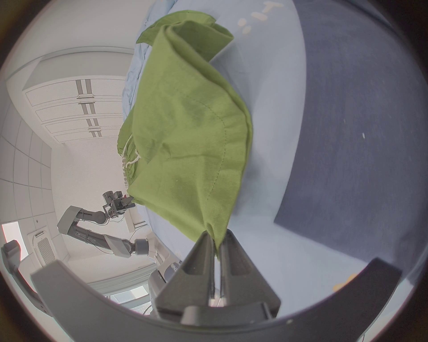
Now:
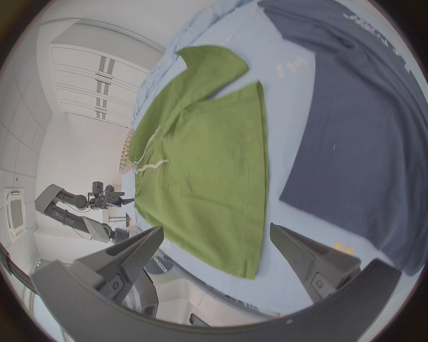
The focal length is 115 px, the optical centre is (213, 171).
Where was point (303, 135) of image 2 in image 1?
[303, 119]
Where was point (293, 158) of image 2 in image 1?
[292, 161]
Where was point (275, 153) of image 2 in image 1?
[262, 155]
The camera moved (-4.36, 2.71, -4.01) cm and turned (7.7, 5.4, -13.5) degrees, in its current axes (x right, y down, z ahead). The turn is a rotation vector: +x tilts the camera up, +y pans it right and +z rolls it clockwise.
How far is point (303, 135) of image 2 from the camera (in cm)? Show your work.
Match in image 1: (303, 119)
Lens distortion: too large to triangulate
Depth by eye ≈ 9.9 cm
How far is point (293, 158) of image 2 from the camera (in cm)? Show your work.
Match in image 1: (292, 161)
Lens distortion: too large to triangulate
Depth by eye ≈ 10.8 cm
